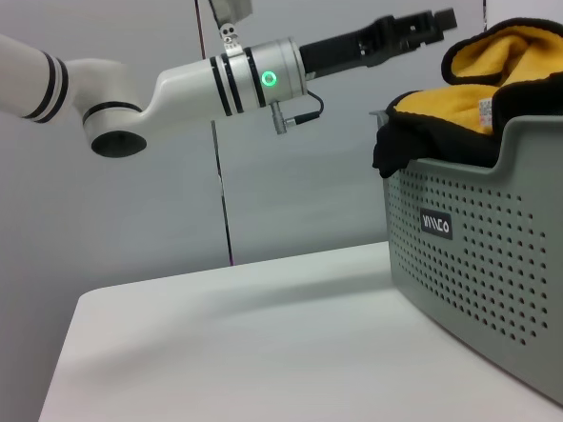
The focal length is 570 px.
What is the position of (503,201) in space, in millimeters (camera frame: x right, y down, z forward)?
(152, -7, 395)

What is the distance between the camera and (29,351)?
0.821 m

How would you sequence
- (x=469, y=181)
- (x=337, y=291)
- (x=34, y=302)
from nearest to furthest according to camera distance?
1. (x=469, y=181)
2. (x=337, y=291)
3. (x=34, y=302)

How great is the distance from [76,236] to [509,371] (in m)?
0.593

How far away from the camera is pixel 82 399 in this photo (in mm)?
483

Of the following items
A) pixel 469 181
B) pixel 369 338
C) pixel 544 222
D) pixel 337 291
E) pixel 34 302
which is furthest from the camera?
pixel 34 302

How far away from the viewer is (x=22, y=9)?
0.747 meters

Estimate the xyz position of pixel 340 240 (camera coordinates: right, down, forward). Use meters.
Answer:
(0.090, 0.045, 0.872)

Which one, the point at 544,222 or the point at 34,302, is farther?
the point at 34,302

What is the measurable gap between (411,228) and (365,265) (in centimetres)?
20.0

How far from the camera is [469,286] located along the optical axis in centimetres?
46.0

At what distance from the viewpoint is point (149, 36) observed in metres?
0.781

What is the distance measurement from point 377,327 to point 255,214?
0.338m

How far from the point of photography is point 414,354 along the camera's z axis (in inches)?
19.28

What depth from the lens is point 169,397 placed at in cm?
47.1

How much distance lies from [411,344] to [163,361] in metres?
0.227

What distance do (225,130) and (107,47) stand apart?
186 millimetres

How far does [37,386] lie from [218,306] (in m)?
0.348

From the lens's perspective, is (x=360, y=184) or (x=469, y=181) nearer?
(x=469, y=181)

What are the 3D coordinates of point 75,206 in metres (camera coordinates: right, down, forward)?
(-0.280, -0.006, 0.798)

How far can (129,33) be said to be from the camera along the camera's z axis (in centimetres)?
77.6

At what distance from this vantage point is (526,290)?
1.280 ft

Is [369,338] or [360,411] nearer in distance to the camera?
[360,411]
